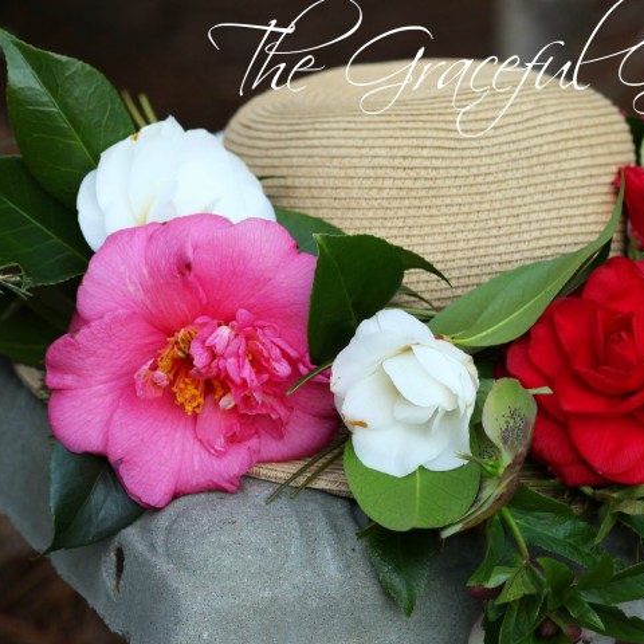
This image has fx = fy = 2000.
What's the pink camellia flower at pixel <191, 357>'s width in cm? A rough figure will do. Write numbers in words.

twelve centimetres

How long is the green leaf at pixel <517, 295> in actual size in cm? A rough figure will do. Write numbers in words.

nine centimetres

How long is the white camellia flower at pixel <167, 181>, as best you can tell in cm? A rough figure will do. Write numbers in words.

seven centimetres

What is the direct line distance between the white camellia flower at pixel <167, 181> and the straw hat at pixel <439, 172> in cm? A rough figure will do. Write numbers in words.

thirteen centimetres

